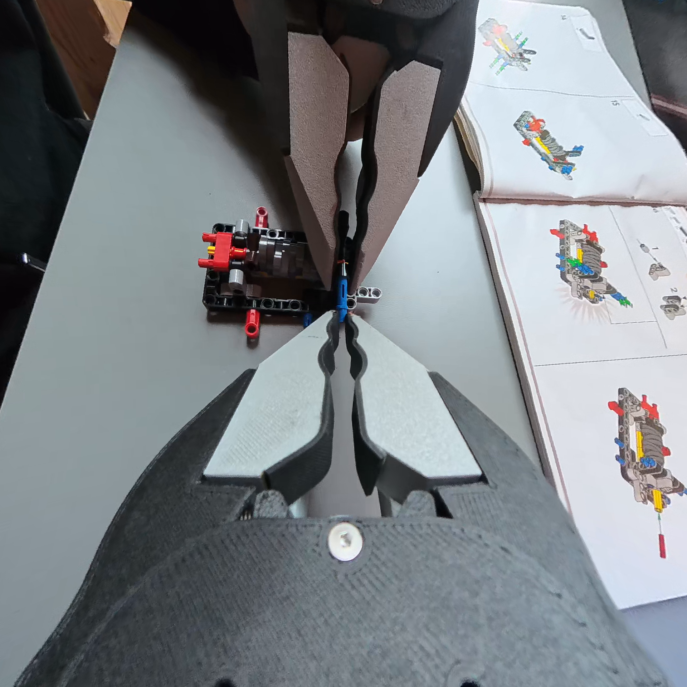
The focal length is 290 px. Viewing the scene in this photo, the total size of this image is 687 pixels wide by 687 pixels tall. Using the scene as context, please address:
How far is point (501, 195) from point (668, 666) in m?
0.30

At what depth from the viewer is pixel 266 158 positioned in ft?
0.69

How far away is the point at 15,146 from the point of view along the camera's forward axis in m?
0.18

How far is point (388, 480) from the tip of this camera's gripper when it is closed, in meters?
0.10

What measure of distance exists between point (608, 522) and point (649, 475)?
4.4 centimetres

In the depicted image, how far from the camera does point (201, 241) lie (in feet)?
0.61

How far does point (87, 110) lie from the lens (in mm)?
856

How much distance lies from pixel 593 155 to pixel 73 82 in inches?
48.13

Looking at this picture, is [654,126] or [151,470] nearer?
[151,470]

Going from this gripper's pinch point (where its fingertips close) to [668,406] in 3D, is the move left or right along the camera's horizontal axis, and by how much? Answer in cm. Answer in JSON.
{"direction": "right", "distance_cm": 21.7}

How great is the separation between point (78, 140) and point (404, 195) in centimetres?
29.5

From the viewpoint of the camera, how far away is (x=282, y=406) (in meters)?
0.08

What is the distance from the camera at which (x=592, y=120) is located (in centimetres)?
26.1

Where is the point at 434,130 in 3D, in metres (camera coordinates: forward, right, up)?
(0.131, 0.041, 0.096)

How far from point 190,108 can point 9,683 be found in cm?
33.0

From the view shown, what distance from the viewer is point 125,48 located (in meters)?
0.22

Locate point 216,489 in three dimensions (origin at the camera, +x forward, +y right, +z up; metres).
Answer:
(0.062, -0.027, -0.031)

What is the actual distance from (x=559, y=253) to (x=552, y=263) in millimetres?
12

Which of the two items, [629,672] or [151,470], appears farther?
[151,470]

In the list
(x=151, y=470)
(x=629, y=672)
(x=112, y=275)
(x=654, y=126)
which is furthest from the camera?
(x=654, y=126)

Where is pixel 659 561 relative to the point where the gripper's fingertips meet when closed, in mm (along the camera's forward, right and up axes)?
(11, 180, -138)

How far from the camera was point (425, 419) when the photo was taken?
79 mm

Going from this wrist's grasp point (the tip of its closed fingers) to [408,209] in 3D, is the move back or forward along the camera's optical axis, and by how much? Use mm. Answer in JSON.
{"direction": "forward", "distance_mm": 62}

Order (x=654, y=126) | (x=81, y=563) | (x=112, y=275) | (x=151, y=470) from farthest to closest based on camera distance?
(x=654, y=126), (x=112, y=275), (x=81, y=563), (x=151, y=470)

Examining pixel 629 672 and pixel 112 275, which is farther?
pixel 112 275

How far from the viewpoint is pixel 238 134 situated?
213 millimetres

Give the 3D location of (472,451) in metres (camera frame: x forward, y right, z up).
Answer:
(0.070, 0.031, -0.026)
